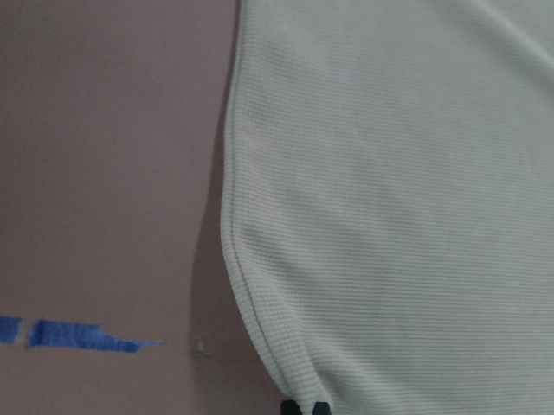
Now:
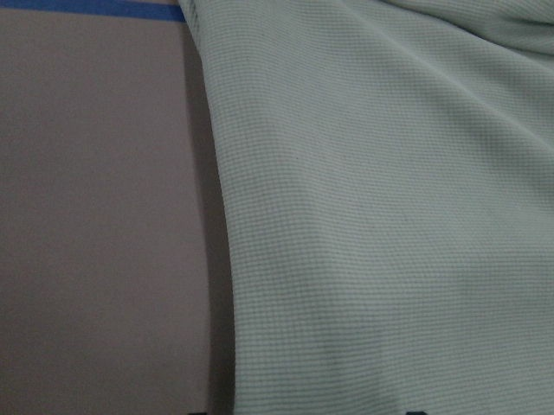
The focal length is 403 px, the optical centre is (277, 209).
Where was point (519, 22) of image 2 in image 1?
out of view
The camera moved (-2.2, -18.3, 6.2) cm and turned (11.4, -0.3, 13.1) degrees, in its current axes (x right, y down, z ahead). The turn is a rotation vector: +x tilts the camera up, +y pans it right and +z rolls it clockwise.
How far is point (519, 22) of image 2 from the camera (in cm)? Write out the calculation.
Same point in image 1: out of view, so can't triangulate
Depth by eye ~ 24.7 cm
